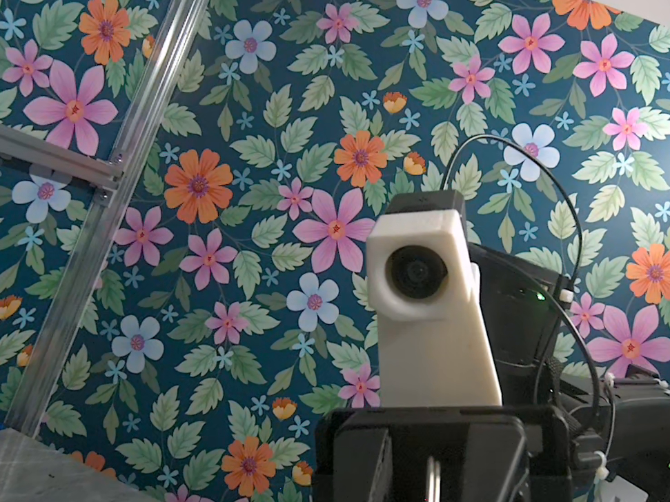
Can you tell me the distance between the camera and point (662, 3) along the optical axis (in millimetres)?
735

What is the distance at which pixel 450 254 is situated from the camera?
15.9cm

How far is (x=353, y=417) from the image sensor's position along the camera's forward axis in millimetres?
194

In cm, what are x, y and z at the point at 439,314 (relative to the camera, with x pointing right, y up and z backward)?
(4.0, -2.2, -17.0)

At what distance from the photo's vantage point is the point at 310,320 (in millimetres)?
777

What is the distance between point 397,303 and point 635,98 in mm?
698

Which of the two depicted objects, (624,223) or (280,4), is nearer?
(624,223)

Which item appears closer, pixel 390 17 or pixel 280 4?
pixel 390 17

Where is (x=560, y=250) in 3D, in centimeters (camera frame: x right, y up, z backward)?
(35.2, 0.1, -66.7)

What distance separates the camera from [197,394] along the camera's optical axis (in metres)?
0.816

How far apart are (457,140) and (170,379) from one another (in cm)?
59.2

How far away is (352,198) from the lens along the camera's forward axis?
0.769 meters

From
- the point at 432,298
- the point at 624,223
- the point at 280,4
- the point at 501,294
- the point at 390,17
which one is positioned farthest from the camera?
the point at 280,4

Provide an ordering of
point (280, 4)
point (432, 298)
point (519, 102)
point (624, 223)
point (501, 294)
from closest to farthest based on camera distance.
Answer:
1. point (432, 298)
2. point (501, 294)
3. point (624, 223)
4. point (519, 102)
5. point (280, 4)

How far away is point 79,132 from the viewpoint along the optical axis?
788 mm

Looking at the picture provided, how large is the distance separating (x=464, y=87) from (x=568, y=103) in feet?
0.549

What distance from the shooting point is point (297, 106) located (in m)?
0.806

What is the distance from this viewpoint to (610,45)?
26.19 inches

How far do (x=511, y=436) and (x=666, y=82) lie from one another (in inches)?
28.79

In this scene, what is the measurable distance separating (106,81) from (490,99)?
58.3 cm

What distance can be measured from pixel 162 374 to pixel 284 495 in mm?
272

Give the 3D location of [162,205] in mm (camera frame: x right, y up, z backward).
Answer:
(-272, 69, -858)

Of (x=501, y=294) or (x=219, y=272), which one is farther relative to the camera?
(x=219, y=272)
